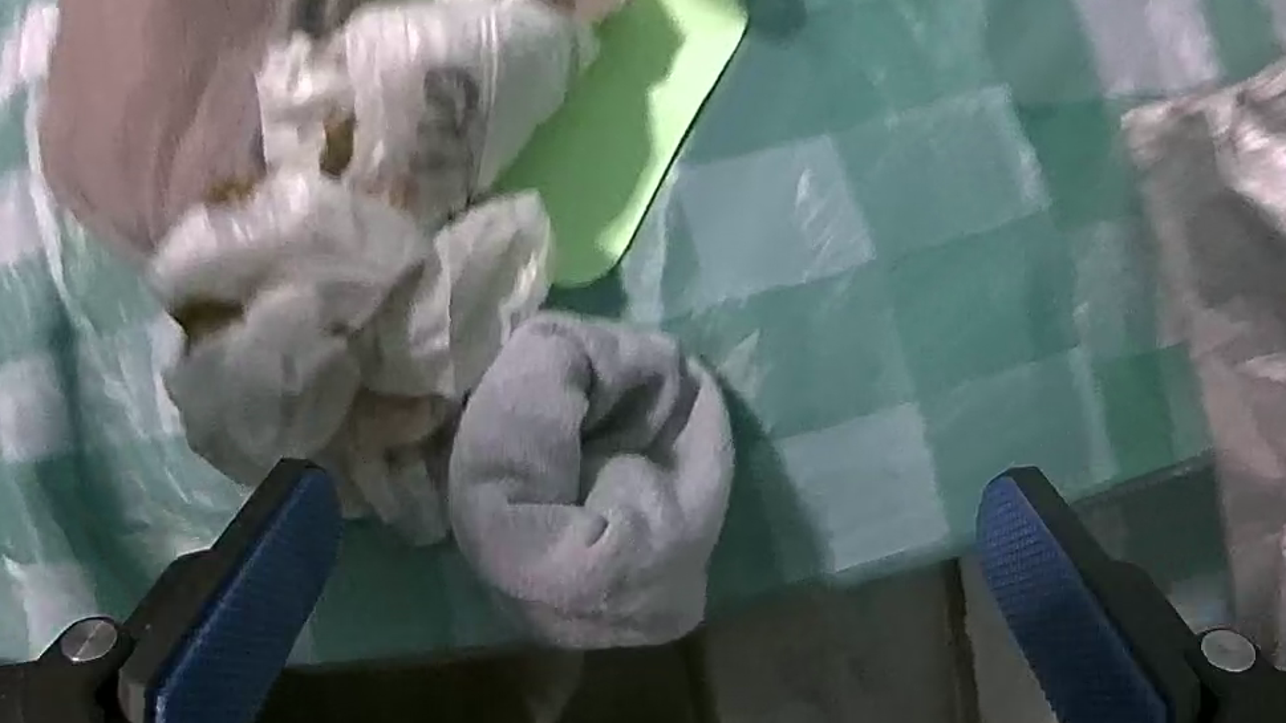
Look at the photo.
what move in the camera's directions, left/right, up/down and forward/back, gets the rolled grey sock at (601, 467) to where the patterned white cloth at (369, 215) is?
left 0.042 meters; up 0.042 meters; forward 0.010 meters

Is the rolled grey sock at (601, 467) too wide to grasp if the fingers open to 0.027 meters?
yes

